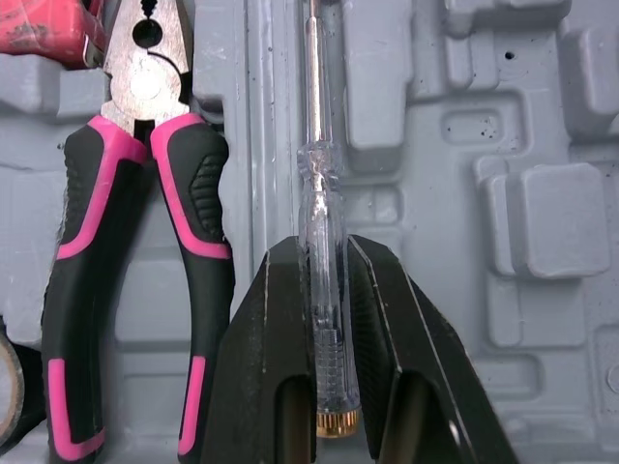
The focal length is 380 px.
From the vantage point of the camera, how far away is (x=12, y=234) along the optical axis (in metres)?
0.13

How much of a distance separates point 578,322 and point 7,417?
0.18 m

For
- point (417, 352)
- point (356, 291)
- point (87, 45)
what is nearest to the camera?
point (417, 352)

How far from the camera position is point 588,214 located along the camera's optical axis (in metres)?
0.10

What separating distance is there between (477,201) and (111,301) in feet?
0.39

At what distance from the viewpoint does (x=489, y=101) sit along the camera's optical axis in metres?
0.11

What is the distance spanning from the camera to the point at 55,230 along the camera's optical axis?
0.418 feet

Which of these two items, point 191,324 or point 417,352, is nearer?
point 417,352

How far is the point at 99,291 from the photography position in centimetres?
11.7

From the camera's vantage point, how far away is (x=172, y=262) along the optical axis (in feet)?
0.40

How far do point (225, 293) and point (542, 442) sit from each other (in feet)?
0.32

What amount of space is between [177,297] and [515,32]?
0.13m

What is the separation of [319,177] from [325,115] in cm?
2.0

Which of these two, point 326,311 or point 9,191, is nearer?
point 326,311

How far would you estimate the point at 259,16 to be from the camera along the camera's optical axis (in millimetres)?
112

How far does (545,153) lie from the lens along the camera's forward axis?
112 mm

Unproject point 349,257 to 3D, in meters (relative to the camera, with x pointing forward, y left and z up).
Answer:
(0.099, -0.010, -0.007)

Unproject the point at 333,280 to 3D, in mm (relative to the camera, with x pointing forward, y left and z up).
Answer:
(98, -6, -12)

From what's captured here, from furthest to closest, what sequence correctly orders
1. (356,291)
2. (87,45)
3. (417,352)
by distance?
(87,45) → (356,291) → (417,352)

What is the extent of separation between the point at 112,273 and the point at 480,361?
0.12 meters

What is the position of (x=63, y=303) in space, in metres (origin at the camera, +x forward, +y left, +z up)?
(0.111, 0.074, -0.021)

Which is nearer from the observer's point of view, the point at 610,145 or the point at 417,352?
the point at 417,352

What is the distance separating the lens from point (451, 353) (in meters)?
0.06
